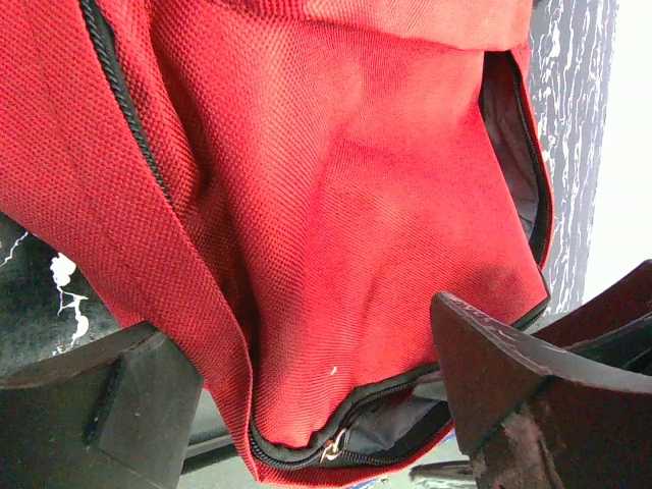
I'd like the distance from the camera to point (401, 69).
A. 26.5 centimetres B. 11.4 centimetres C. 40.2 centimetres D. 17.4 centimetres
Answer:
D
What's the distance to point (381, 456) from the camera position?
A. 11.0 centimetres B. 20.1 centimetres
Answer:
B
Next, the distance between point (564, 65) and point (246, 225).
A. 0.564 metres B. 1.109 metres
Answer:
A
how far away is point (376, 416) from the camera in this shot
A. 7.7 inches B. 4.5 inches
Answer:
A
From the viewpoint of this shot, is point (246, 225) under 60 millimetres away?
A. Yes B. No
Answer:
B
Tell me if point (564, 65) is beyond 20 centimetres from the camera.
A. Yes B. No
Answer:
A
